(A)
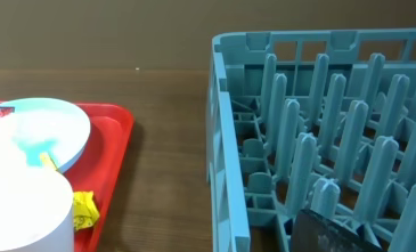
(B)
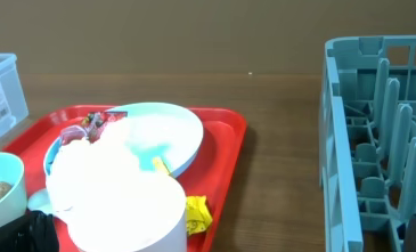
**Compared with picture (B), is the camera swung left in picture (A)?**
no

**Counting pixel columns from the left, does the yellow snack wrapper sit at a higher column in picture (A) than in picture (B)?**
no

